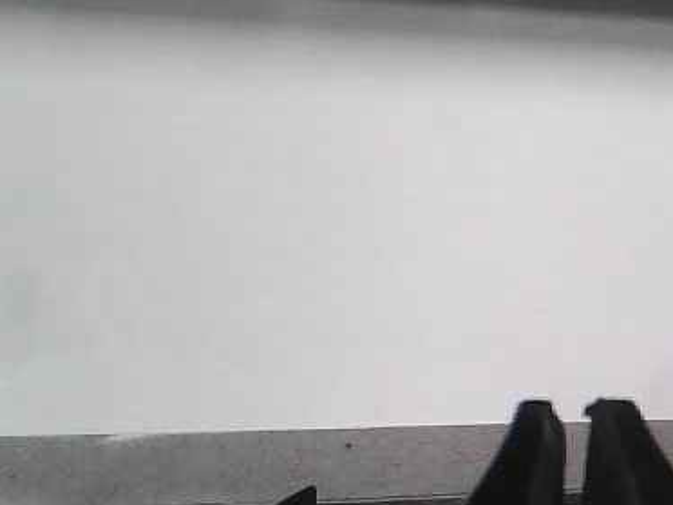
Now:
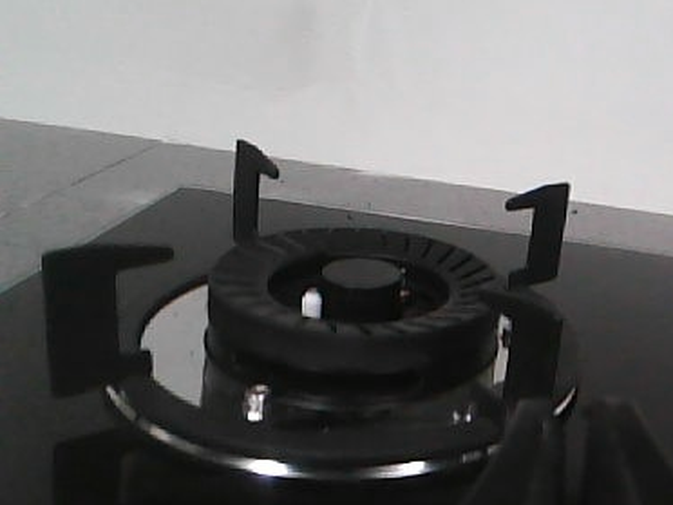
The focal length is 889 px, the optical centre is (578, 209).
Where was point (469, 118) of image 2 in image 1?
[224, 364]
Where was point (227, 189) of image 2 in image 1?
out of view
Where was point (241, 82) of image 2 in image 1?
out of view
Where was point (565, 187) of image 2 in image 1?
[310, 496]
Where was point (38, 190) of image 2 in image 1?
out of view
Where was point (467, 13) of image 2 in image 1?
[208, 261]
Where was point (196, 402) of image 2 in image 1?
out of view
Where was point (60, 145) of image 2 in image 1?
out of view
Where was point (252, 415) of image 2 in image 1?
out of view
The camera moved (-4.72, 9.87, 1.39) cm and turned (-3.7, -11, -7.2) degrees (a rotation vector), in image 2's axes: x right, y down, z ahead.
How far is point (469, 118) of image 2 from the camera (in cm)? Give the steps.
Same point in image 1: (224, 364)
Lens distortion: small
With the camera's turn undone = (224, 364) rotated by (3.7, 11, 7.2) degrees = (400, 266)
Shift in y = 266 - 118 = 148 px
Pixels from centre = 266 - 209 = 57 px
Depth = (focal length * move down - pixels from centre * move ahead) / shift = (889 * 9.87 - 57 * 1.39) / 148 = (8774.43 - 79.23) / 148 = 8695.2 / 148 = 58.8 cm
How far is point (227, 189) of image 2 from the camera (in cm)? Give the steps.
Same point in image 1: out of view, so can't triangulate
Depth ≈ 54.1 cm
